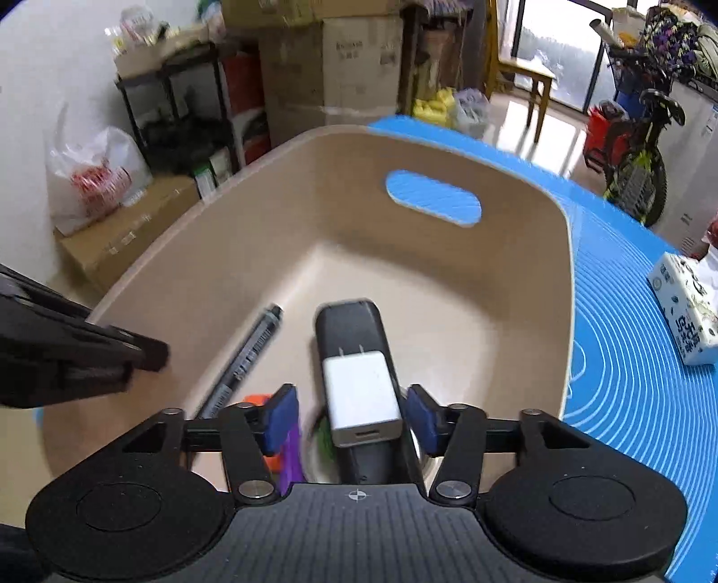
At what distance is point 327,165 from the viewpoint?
25.5 centimetres

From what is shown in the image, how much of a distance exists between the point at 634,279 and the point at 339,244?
0.366m

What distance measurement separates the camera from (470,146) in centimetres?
47.0

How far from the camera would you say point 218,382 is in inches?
8.78

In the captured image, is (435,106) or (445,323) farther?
(435,106)

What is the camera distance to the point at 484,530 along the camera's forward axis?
47mm

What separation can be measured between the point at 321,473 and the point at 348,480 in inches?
1.22

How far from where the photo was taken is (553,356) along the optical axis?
0.139 metres

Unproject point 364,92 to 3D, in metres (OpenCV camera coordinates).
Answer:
(0.019, -0.675, 0.847)

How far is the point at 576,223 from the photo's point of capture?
369 millimetres

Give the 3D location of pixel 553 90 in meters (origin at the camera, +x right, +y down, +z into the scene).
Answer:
(1.709, -1.970, 2.058)

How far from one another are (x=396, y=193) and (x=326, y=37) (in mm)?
596

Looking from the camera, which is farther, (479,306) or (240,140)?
(240,140)

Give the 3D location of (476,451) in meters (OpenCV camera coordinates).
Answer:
(0.028, 0.032, 0.071)

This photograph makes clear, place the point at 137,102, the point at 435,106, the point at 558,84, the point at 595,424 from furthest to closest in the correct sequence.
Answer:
1. the point at 558,84
2. the point at 435,106
3. the point at 137,102
4. the point at 595,424

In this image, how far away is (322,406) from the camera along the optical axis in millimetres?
227

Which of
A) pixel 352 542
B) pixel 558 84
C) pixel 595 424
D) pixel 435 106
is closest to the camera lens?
pixel 352 542

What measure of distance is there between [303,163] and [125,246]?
722 millimetres

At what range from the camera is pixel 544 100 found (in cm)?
132.6

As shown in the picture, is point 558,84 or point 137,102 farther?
point 558,84

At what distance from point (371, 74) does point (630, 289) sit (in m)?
0.912

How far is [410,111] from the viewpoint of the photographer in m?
1.141

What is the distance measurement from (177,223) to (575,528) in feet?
3.282
